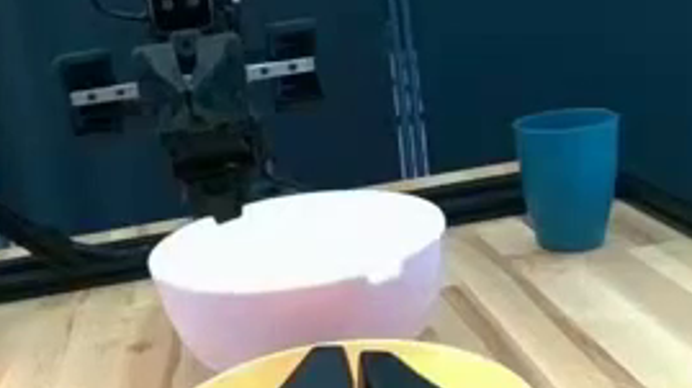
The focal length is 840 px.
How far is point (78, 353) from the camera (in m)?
0.62
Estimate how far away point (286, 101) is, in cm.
60.1
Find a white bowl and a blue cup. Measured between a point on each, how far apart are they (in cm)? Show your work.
White bowl: pixel (358, 283), depth ≈ 44.2 cm
Blue cup: pixel (564, 137), depth ≈ 62.8 cm
Difference in the image plane ≈ 20.2 cm
Depth difference = 62.8 - 44.2 = 18.6 cm
Straight-line distance = √(difference in the image plane² + depth difference²) = √(20.2² + 18.6²) = 27.5 cm
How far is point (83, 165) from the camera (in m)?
1.72
